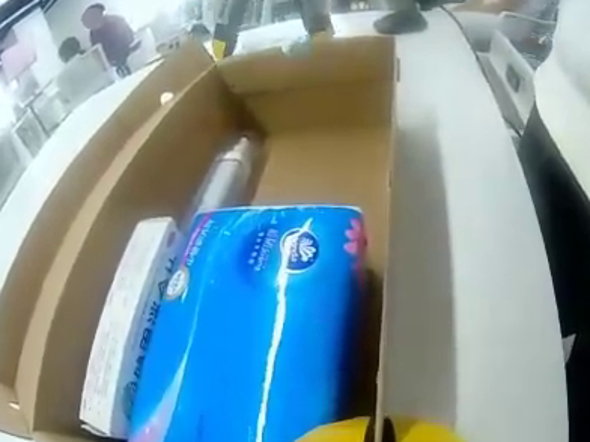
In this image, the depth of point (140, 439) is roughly 4.0 in.
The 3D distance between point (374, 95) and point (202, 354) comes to 8.7 in.
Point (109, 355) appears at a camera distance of 4.8 in.
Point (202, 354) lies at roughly 4.6 in from the camera.
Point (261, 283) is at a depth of 5.0 in.
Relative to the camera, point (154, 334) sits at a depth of 5.2 in.
